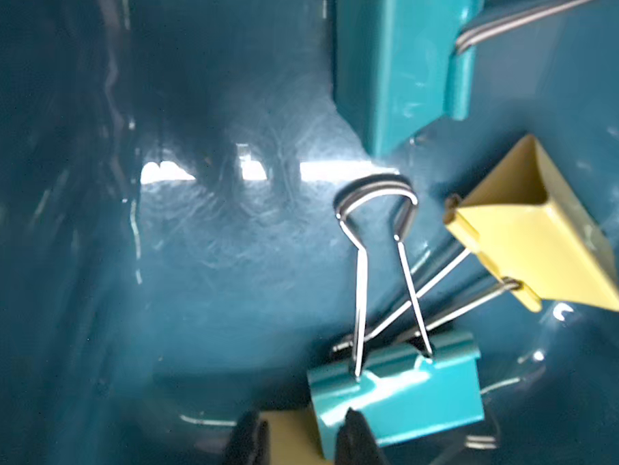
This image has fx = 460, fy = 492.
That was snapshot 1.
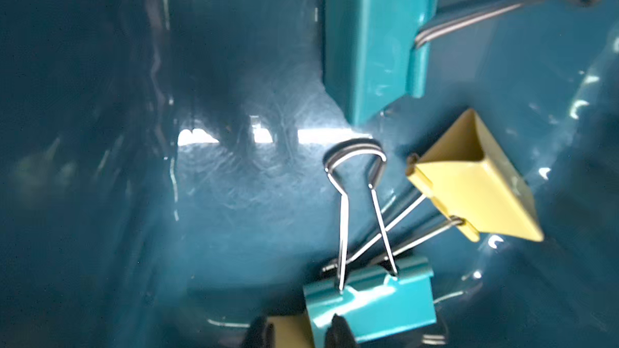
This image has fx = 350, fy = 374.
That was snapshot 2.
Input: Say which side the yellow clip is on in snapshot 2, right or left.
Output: right
